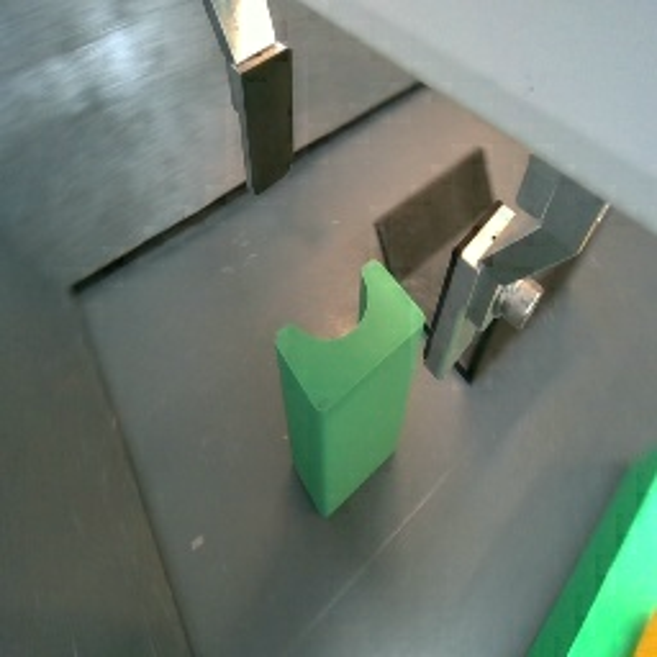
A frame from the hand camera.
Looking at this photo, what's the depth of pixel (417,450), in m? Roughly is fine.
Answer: I'd say 0.26 m.
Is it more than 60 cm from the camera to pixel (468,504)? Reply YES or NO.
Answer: NO
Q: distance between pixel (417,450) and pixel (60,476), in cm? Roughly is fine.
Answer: Straight line: 20 cm.
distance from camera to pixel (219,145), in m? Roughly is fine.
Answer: It's 0.35 m away.
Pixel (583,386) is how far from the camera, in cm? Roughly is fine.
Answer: Roughly 28 cm.
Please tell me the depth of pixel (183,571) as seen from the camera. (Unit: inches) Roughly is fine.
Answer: Close to 9 in.
